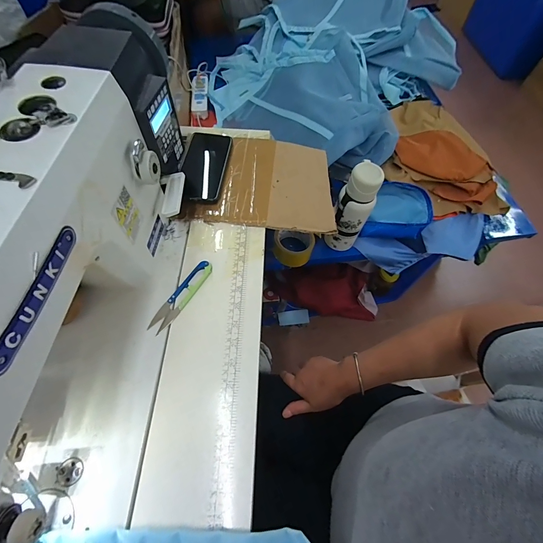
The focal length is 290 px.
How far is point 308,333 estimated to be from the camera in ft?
3.721

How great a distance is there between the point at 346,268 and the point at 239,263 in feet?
2.428

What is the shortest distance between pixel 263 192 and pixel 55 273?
341 mm

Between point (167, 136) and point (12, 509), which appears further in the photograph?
point (167, 136)

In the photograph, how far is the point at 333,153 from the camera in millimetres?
714

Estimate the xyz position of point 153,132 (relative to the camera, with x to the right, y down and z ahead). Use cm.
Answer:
(-14.8, -17.5, 36.0)

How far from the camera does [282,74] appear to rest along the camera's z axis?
872mm

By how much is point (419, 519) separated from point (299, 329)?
3.076ft

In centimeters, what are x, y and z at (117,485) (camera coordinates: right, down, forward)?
(-16.0, 22.3, 30.4)

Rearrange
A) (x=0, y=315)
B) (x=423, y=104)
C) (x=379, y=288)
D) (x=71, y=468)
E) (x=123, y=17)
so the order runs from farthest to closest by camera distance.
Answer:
(x=379, y=288)
(x=423, y=104)
(x=123, y=17)
(x=71, y=468)
(x=0, y=315)

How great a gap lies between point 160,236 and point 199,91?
2.548 feet

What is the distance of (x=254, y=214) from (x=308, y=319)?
744 mm

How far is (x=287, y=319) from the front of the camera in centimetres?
114.2

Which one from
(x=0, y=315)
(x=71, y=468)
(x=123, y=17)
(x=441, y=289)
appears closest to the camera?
(x=0, y=315)

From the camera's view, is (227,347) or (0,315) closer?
(0,315)

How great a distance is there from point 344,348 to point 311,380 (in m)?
0.685

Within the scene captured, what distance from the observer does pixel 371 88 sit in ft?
2.761

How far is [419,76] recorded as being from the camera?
100.4cm

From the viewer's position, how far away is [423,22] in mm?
1087

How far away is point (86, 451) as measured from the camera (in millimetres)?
319

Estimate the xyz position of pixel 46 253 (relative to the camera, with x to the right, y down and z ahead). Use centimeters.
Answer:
(-17.0, -1.3, 21.9)

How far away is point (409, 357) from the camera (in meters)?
0.388

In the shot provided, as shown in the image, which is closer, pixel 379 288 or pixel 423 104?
pixel 423 104
